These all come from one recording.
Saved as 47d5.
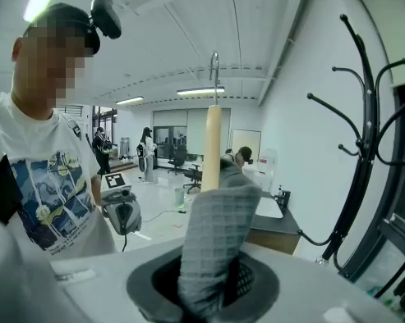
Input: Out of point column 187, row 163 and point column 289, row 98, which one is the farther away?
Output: Point column 187, row 163.
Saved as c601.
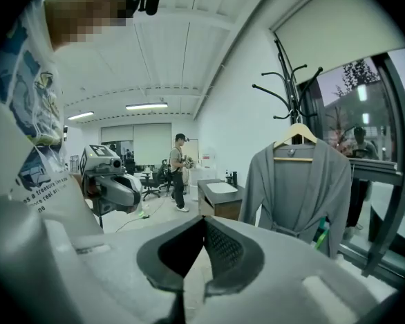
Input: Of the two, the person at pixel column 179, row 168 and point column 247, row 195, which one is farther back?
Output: The person at pixel column 179, row 168.
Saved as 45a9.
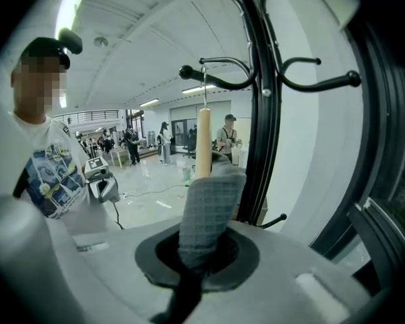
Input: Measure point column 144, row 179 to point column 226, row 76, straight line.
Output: 3.84 meters.
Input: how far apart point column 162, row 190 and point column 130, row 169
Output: 2.17 meters.
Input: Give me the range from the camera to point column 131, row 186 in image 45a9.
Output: 2.33 meters.
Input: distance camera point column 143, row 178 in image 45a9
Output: 2.72 meters.
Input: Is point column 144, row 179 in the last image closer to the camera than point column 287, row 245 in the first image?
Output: No.
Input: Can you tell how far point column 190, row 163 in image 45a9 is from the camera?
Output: 3.83 meters.
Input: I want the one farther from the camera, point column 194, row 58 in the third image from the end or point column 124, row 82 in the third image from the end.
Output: Point column 124, row 82 in the third image from the end.
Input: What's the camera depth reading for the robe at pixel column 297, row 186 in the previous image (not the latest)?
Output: 0.34 meters.
